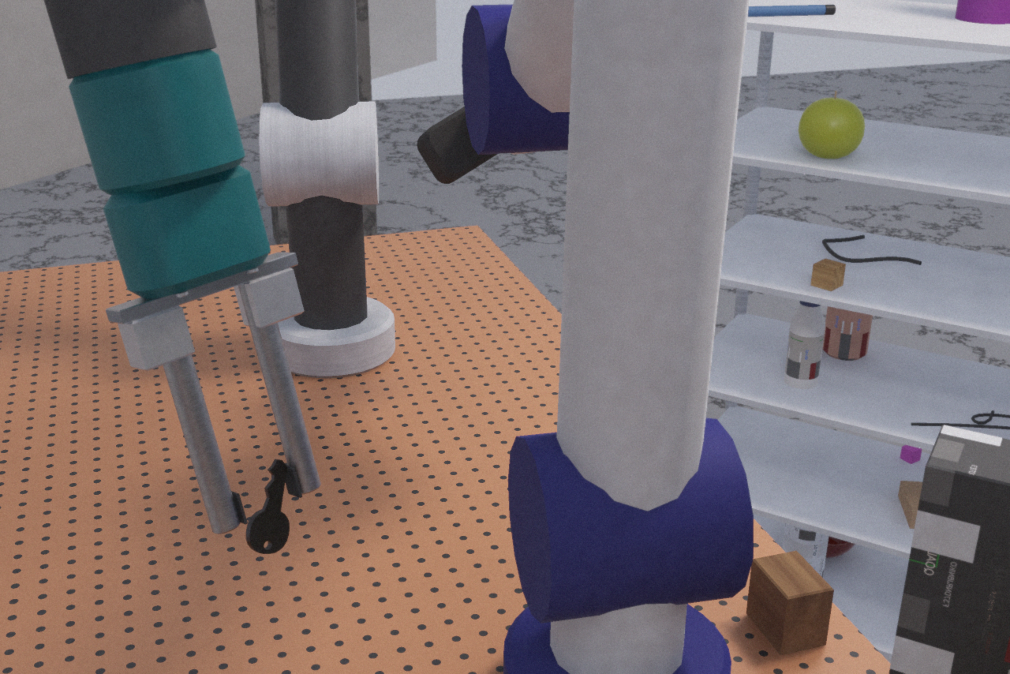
How far does the key at (271,515) sit from the spot at pixel (691,645)? Roughly is fine.
Around 22 cm.
Please tell me the depth of the block at (789,602) as seen from the camera. Roughly is fine.
Around 63 cm.
Which is the closer of the two, the spot at pixel (334,272) or the spot at pixel (1000,664)?
The spot at pixel (1000,664).
Less than 110 cm from the camera: is that where the key at (271,515) is? Reply YES or NO.
YES.
How far away from the viewer does the spot at pixel (350,353) sit? Roughly is fine.
Around 95 cm.
Who's closer to the camera, the spot at pixel (691,645) or the spot at pixel (926,647)?
The spot at pixel (926,647).
The block at (789,602) from the spot at pixel (661,556), distance? Roughly is fine.
Around 14 cm.
